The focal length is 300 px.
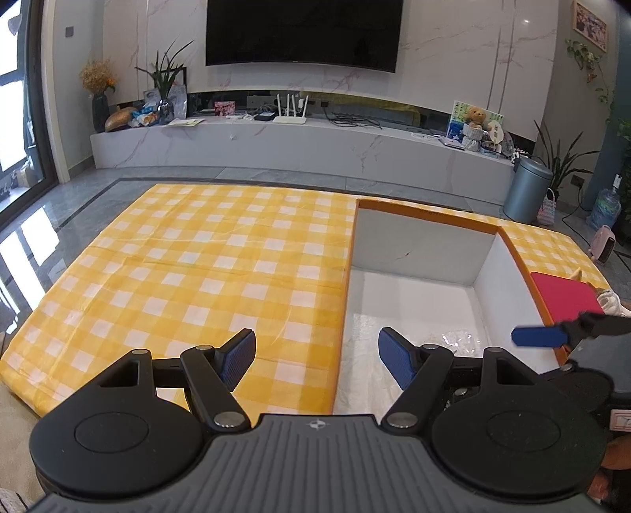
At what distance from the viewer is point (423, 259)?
0.390 meters

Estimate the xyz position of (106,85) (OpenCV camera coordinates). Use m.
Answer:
(-1.527, -1.292, 1.429)

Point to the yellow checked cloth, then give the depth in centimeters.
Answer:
(205, 257), 42.2 centimeters

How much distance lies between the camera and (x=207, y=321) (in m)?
0.330

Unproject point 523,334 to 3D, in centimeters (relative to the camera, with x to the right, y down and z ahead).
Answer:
(16.9, 5.8, 19.3)

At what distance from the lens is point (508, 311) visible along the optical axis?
0.292m

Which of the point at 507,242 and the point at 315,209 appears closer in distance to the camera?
the point at 507,242

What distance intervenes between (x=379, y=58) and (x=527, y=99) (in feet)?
3.402

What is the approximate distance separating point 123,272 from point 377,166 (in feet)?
4.880

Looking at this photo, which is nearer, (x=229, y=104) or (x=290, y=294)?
(x=290, y=294)

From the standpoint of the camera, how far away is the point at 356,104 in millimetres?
1611

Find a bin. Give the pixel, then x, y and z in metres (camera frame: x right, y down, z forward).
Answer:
(527,190), at (1.210, -0.421, 1.341)

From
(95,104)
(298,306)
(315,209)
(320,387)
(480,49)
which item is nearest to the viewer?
(320,387)

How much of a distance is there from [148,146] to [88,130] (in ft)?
2.379

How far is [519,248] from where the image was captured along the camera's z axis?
0.513 meters

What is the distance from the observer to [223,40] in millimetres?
1303

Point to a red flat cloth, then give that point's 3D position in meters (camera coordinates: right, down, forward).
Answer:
[560,294], at (0.272, 0.035, 0.243)

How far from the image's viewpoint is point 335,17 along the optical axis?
1.187 meters

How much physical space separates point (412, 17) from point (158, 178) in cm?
180.0

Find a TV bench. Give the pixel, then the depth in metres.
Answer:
(300, 146), 1.579 metres

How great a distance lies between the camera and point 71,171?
161.5 cm
